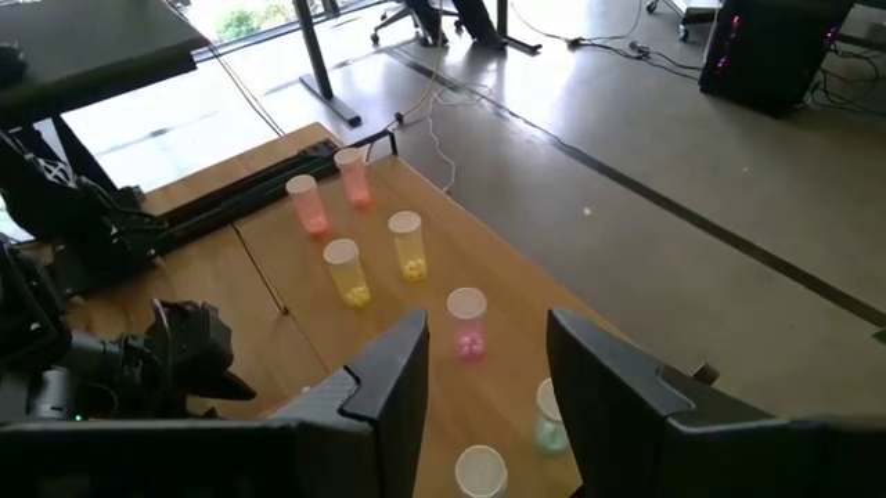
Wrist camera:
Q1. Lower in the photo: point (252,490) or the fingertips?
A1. Point (252,490).

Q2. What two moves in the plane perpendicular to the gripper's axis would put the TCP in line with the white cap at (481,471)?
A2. 0.004 metres right / 0.131 metres down.

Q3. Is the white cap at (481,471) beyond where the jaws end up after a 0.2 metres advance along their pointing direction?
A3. No.

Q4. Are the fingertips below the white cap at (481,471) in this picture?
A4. No.

